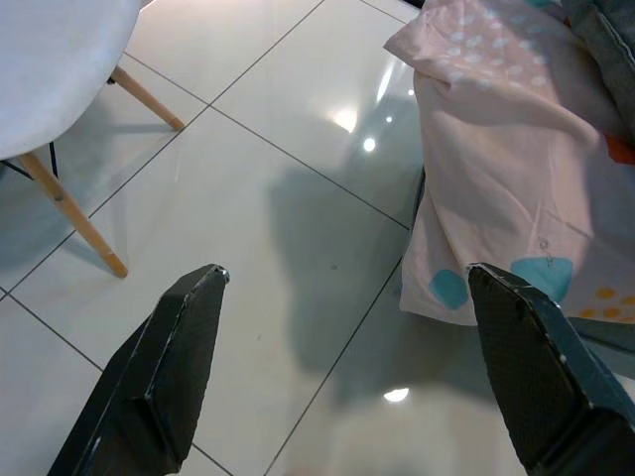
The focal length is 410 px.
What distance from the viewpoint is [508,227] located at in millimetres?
380

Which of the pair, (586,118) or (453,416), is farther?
(453,416)

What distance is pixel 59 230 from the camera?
83.6 cm

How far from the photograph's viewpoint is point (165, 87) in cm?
102.1

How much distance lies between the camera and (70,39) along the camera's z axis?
0.511 m

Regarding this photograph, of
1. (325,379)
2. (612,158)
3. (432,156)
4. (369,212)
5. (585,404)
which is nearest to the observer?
(585,404)

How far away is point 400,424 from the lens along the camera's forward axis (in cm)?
75.0

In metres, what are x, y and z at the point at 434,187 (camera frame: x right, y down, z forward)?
(0.127, -0.049, 0.458)

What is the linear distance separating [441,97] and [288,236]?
50.8cm

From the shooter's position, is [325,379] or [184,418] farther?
[325,379]

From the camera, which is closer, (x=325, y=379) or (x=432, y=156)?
(x=432, y=156)

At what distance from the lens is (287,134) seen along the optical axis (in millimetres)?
992

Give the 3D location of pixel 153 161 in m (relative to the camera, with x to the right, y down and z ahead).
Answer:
(-0.388, -0.159, 0.919)

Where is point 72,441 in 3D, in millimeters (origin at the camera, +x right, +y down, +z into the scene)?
(-38, 33, 61)

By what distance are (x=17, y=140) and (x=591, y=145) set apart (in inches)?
22.86

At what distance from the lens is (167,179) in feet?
2.963

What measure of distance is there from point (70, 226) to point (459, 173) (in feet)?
2.617

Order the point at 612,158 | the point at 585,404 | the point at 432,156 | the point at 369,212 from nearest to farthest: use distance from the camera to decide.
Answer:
1. the point at 585,404
2. the point at 612,158
3. the point at 432,156
4. the point at 369,212

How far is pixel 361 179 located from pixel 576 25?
58.0 centimetres

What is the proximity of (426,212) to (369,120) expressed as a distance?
606 mm

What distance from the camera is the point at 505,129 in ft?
1.308

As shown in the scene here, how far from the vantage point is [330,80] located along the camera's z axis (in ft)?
3.538

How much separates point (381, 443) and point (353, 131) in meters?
0.696
